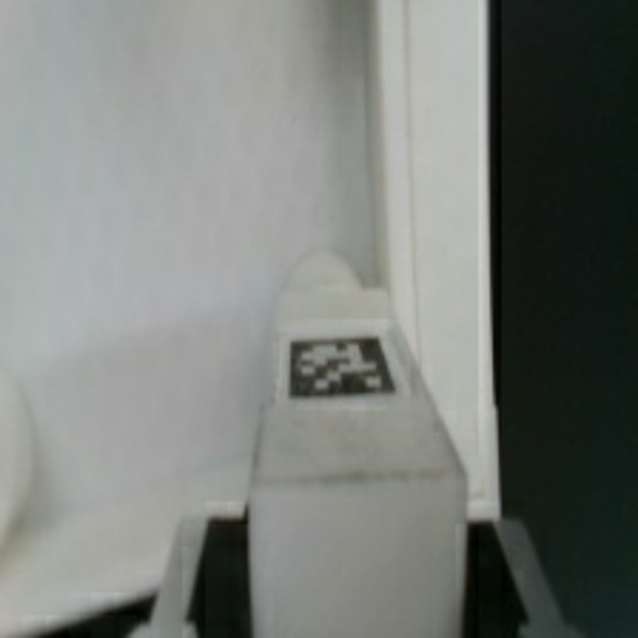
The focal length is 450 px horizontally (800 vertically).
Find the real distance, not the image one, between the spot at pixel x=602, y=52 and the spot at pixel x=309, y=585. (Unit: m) 0.140 m
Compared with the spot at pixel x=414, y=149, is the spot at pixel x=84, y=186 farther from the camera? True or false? True
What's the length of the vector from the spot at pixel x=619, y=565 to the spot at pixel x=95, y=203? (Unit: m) 0.202 m
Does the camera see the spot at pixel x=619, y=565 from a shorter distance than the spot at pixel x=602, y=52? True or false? False
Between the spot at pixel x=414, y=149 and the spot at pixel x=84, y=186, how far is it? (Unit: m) 0.101 m
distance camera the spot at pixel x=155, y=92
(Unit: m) 0.138 m
